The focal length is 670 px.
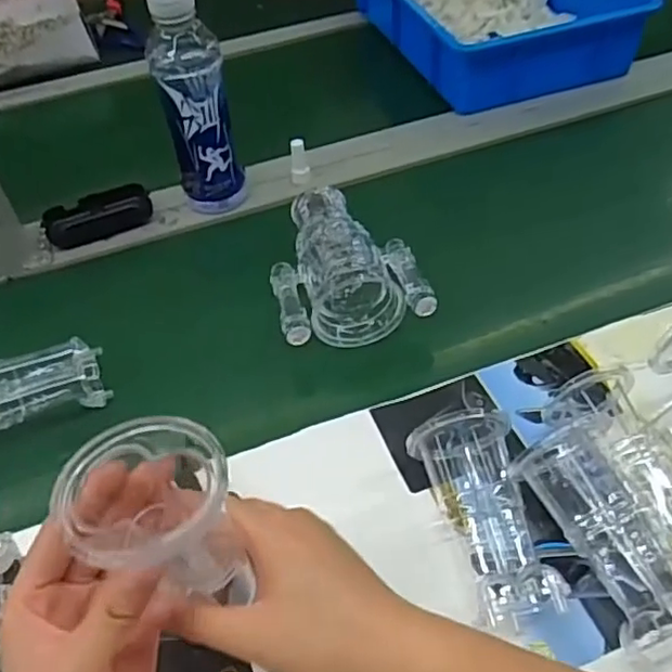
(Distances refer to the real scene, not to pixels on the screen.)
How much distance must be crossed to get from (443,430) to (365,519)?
11.0cm

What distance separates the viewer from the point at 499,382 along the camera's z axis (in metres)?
0.542

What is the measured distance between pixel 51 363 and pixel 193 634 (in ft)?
1.049

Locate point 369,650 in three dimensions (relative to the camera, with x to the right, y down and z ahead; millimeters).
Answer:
(14, 133, 283)

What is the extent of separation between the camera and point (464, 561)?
16.89 inches

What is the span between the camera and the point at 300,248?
2.053 ft

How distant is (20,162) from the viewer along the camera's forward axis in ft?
3.206

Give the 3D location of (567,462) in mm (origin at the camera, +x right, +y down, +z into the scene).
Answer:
(154, 84, 446)

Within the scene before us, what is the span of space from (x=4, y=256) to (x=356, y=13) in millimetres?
694

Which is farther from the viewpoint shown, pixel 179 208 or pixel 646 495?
pixel 179 208

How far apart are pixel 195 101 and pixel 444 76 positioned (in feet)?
1.126

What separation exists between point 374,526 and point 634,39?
69.9cm

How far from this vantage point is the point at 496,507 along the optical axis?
434 millimetres

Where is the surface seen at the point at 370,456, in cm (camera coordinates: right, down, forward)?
(2.6, 9.3, 51.9)

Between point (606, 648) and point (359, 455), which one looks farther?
point (359, 455)

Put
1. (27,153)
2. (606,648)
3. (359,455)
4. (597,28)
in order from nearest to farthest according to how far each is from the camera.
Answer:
(606,648), (359,455), (597,28), (27,153)

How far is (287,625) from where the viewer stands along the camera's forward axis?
0.291 metres

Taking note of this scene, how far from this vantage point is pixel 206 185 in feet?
2.293

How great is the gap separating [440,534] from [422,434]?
0.068m

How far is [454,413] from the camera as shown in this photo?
46.2cm

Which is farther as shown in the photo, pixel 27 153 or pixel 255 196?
pixel 27 153

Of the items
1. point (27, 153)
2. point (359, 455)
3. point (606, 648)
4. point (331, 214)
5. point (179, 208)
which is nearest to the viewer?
point (606, 648)

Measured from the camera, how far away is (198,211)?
737mm
